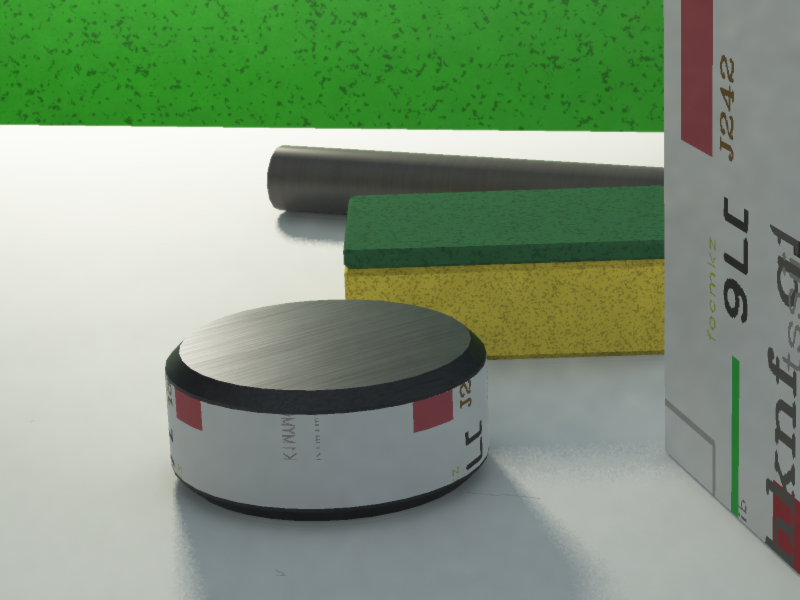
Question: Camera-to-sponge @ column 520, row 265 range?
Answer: 68.3 centimetres

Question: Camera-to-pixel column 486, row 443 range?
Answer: 60.0 centimetres

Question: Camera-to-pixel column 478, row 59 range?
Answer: 125.6 centimetres

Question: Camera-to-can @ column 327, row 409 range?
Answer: 56.2 centimetres

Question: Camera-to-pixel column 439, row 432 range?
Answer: 57.6 centimetres

